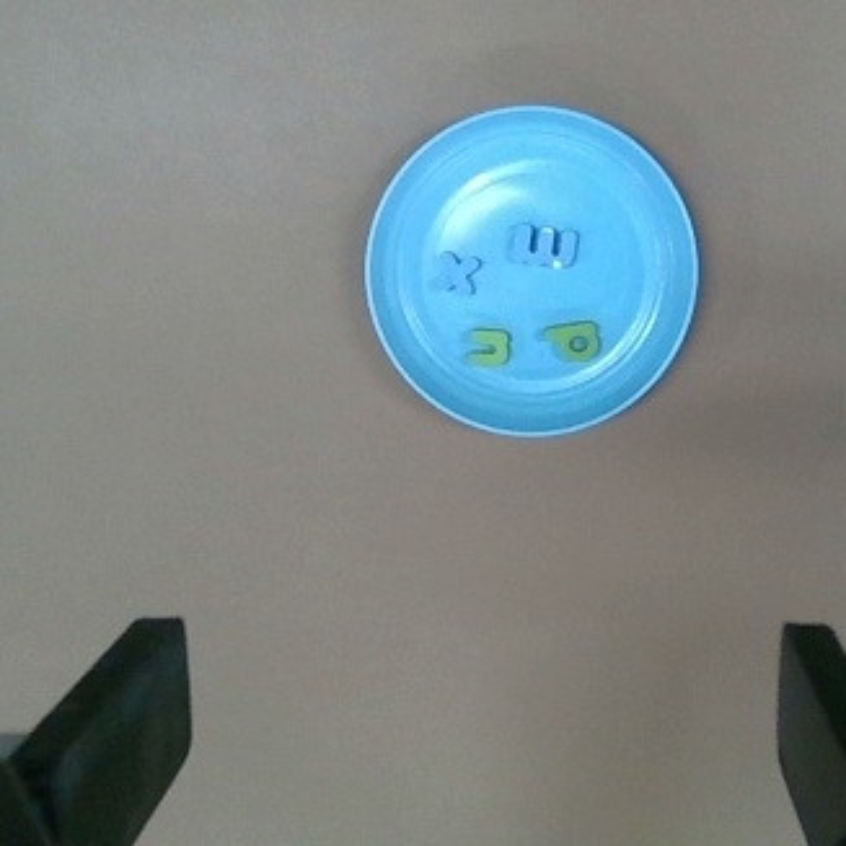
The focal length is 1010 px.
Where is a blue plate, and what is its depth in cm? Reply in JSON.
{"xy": [423, 353], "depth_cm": 62.2}
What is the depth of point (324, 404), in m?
0.636
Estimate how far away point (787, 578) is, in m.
0.653
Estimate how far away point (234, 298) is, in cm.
62.8
